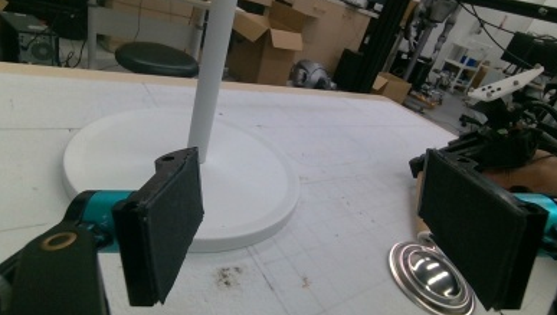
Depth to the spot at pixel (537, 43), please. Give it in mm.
Close to 3048 mm.
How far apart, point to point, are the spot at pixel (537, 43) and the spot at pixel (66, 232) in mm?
About 4136 mm, straight-line.
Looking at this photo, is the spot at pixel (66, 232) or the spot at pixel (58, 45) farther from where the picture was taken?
I think the spot at pixel (58, 45).
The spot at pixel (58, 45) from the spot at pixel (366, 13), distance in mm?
2936 mm
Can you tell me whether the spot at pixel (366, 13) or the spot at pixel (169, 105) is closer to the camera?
Looks like the spot at pixel (169, 105).
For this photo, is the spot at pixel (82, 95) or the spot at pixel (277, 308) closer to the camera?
The spot at pixel (277, 308), I think.
